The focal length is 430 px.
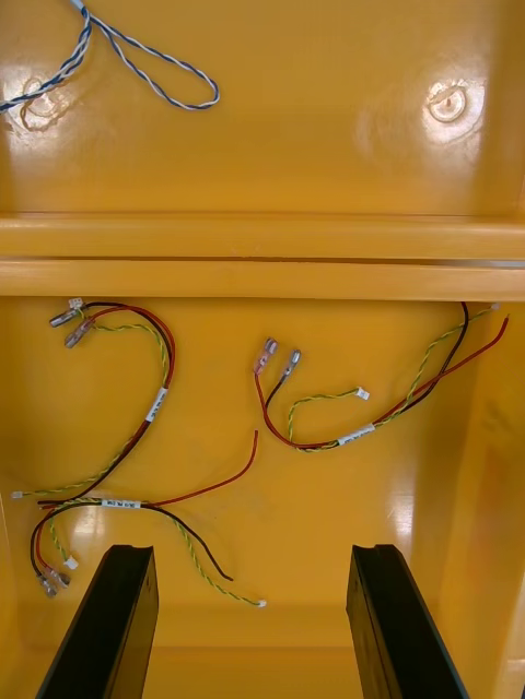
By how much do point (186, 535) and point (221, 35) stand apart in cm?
29.2

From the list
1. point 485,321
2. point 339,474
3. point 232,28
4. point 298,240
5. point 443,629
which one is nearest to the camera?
point 298,240

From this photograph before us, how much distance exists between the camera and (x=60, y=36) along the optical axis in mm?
208

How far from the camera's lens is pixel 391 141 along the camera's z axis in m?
0.225

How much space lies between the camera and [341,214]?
23.5cm

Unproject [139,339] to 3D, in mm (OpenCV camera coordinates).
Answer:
(-66, -6, 251)

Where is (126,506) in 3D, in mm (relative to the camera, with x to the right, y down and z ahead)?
(-81, 100, 274)

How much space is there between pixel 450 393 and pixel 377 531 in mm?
106

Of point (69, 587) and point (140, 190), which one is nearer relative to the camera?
point (140, 190)

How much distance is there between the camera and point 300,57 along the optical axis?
0.701 ft

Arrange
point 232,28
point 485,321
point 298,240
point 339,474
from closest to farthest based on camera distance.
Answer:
point 298,240 < point 232,28 < point 485,321 < point 339,474

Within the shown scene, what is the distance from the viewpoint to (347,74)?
0.709 feet

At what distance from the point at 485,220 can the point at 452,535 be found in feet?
0.680

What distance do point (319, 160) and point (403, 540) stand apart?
0.821ft

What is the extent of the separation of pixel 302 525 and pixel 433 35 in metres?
0.291

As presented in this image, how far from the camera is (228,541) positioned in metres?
0.290

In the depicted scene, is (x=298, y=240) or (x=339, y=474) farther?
(x=339, y=474)

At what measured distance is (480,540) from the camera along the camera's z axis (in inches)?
10.28

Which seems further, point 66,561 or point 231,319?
point 66,561

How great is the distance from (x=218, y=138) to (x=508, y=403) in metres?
0.212

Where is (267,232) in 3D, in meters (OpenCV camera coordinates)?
(0.006, -0.048, 0.176)

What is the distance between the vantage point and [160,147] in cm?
22.3

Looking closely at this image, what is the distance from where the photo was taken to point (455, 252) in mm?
178
